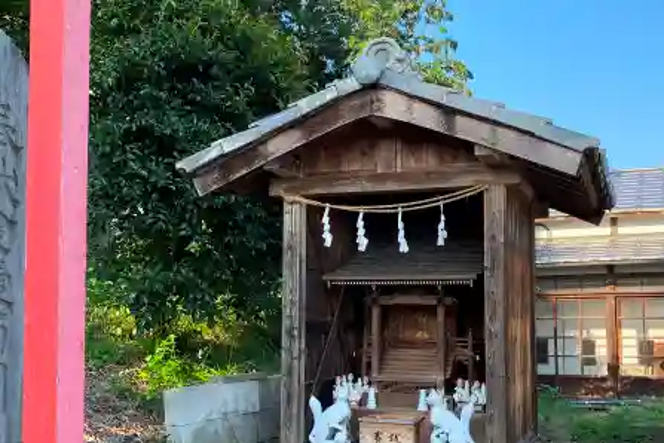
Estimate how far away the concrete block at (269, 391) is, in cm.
714.8
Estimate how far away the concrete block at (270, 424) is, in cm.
712.9
